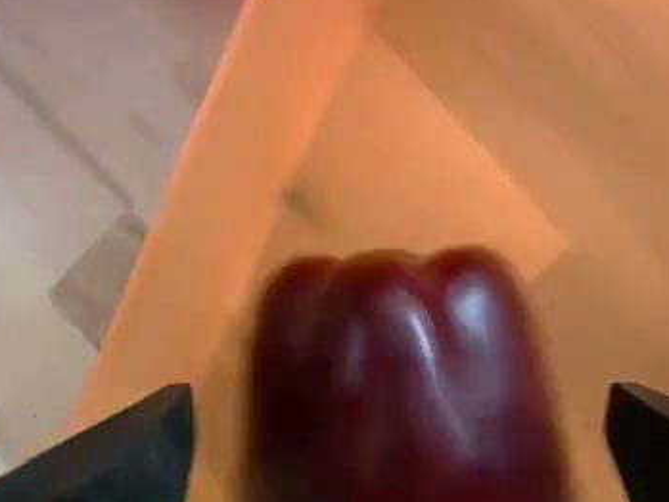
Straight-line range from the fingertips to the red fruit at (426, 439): 0.9 inches.
